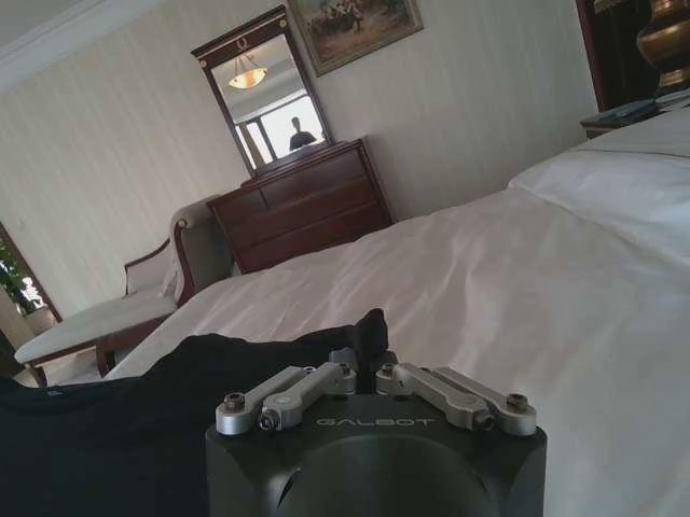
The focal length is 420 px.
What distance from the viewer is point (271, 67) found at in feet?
9.89

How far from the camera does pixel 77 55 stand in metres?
3.18

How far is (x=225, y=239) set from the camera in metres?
3.03

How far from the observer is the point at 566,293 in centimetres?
56.4

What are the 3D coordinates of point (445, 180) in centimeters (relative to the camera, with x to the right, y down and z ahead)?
(79.9, -61.3, 317.7)

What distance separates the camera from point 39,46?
311.6 cm

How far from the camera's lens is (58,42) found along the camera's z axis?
10.191ft

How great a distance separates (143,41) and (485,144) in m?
2.63

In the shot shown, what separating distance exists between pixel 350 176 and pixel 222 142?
3.827 ft

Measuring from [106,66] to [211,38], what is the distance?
2.862 feet

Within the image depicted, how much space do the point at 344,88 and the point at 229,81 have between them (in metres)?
0.85

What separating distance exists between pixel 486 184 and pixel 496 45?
94.7cm

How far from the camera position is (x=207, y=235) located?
10.015 feet

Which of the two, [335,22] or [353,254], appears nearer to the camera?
[353,254]

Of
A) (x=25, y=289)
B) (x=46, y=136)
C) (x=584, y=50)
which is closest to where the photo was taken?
(x=584, y=50)

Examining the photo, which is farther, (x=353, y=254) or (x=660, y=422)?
(x=353, y=254)

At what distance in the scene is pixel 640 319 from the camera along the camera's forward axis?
0.47m

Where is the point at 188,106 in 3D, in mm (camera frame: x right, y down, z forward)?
(-1158, -1191, 3210)

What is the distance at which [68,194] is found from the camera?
3.56 m

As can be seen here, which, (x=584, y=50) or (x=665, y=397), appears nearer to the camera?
(x=665, y=397)

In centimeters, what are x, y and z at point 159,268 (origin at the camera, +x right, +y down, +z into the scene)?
(-150.3, 6.0, 350.2)

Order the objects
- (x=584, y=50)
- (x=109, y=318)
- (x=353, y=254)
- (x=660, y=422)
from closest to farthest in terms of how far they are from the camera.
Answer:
1. (x=660, y=422)
2. (x=353, y=254)
3. (x=584, y=50)
4. (x=109, y=318)

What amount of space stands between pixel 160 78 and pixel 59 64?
2.643ft
